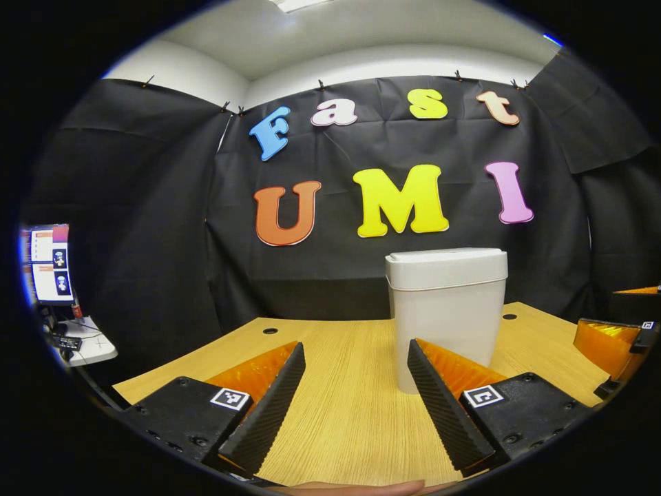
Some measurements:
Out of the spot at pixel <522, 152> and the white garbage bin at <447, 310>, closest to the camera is the white garbage bin at <447, 310>.
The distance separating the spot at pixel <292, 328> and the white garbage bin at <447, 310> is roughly 59.1 centimetres.
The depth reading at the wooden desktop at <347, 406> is 28.7 centimetres.
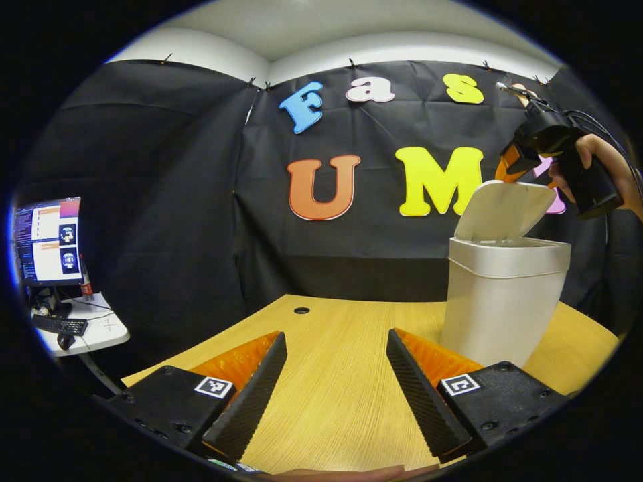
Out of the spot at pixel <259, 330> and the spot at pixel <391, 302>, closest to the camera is the spot at pixel <259, 330>.
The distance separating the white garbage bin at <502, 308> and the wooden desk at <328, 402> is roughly 31.1 centimetres.
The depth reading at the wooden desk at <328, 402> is 25.2 centimetres.
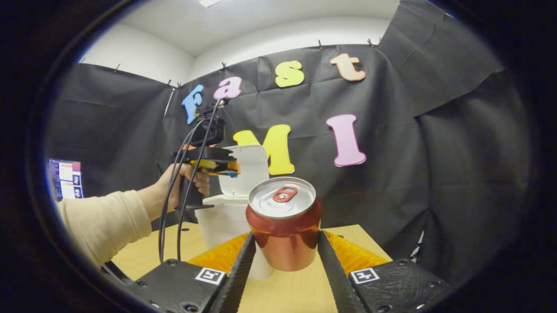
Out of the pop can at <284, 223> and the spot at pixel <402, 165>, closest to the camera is the pop can at <284, 223>.
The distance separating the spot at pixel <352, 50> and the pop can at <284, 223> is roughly 121.0 centimetres.
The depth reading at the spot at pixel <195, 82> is 117.9 centimetres.
